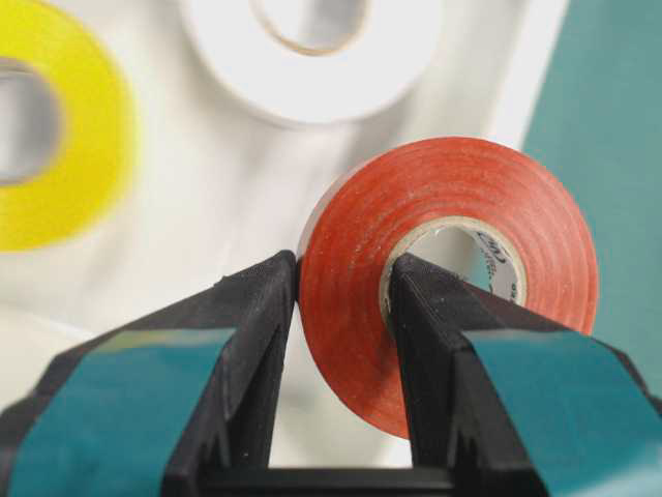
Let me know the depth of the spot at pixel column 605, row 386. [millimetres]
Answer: Around 65 mm
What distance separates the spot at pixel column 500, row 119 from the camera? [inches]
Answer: Around 7.3 in
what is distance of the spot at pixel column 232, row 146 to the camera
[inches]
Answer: Around 8.5 in
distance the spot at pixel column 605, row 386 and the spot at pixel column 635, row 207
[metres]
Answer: Around 0.193 m
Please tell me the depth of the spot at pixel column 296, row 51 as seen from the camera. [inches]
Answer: Around 7.8 in
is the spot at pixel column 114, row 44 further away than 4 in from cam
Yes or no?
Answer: Yes
